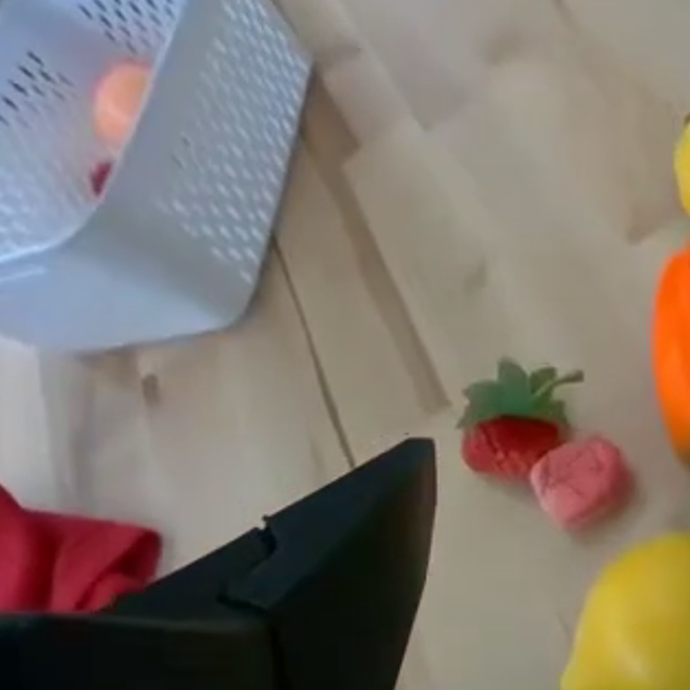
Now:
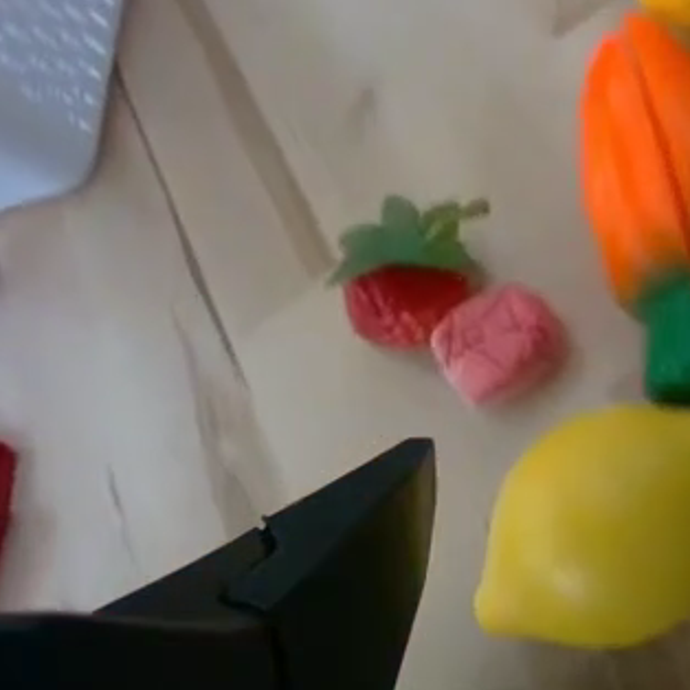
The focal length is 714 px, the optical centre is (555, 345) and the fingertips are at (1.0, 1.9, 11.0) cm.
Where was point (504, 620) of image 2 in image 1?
out of view
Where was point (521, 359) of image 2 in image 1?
[601, 493]
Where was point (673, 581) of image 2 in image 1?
out of view
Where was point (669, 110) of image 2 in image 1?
out of view
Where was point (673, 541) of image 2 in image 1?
out of view
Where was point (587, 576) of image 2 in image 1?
[651, 664]
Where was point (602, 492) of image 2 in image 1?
[667, 600]
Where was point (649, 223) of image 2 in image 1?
out of view
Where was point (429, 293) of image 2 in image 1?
[532, 438]
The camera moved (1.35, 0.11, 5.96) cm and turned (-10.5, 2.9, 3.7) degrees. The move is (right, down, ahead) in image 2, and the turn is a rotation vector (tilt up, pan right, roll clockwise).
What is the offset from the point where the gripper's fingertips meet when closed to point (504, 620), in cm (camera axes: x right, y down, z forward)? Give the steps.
In image 1: out of view, so can't triangulate
Estimated depth: about 14.7 cm
Right of the camera = (x - centre x) * depth / focal length = (504 - 555) * 14.7 / 714 = -1.0 cm
Down from the camera = (y - centre y) * depth / focal length = (620 - 345) * 14.7 / 714 = 5.7 cm
Offset = (right, down, depth) - fingertips = (-1.0, 5.7, 14.7) - (1.0, 1.9, 11.0) = (-2.0, 3.8, 3.7) cm
If I closed now, would that point be between the fingertips? no
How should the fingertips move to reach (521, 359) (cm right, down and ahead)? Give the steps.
In image 1: (601, 493)
Lens distortion: small
Without the rotation = (601, 493) rotated by (10.5, -2.9, -3.7) degrees = (569, 358)
Disparity in x = 569 - 521 = 48 px
Pixels from centre = 569 - 555 = 14 px
Depth = (focal length * move right - pixels from centre * move ahead) / disparity = (714 * 1.35 - 14 * 5.96) / 48 = (963.9 - 83.44) / 48 = 880.46 / 48 = 18.3 cm
Right of the camera = (x - centre x) * depth / focal length = (521 - 555) * 18.3 / 714 = -0.9 cm
Down from the camera = (y - centre y) * depth / focal length = (359 - 345) * 18.3 / 714 = 0.4 cm
Offset = (right, down, depth) - fingertips = (-0.9, 0.4, 18.3) - (1.0, 1.9, 11.0) = (-1.9, -1.5, 7.3) cm
If I closed now, would that point be between the fingertips? no
